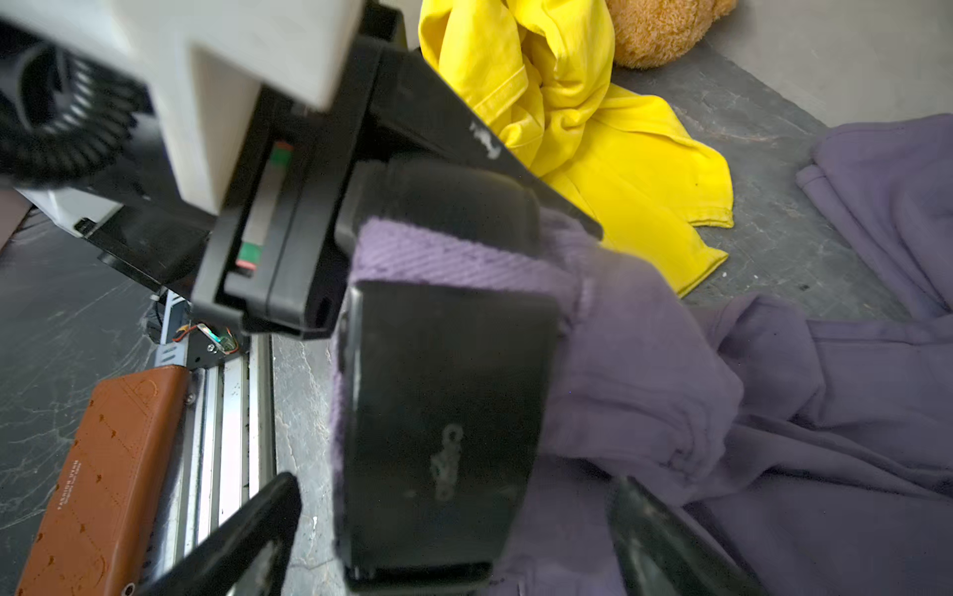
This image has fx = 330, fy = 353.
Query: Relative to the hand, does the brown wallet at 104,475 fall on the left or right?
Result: Left.
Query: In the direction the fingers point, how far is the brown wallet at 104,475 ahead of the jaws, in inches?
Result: Around 5.6 in.
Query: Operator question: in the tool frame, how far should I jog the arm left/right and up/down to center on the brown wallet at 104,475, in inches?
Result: 13.0 in left, 7.3 in down.
